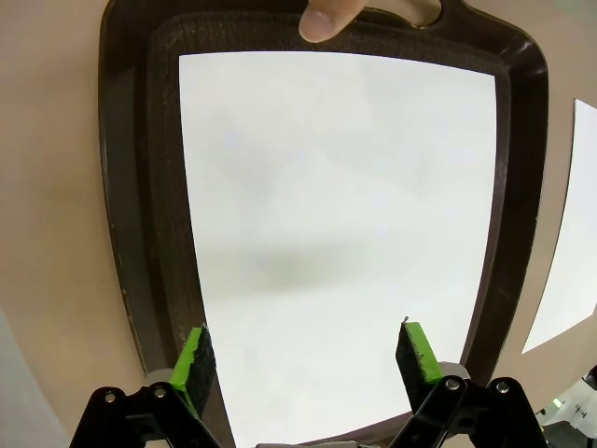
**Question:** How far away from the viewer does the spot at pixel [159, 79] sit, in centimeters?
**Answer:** 15.3

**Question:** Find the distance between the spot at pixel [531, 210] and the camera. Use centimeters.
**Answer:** 21.9

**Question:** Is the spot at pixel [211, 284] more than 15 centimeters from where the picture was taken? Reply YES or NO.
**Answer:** YES

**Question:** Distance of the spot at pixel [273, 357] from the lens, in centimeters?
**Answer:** 22.0

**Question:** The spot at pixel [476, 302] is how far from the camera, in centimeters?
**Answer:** 25.7

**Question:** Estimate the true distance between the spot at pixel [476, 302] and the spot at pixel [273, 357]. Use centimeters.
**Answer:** 17.7

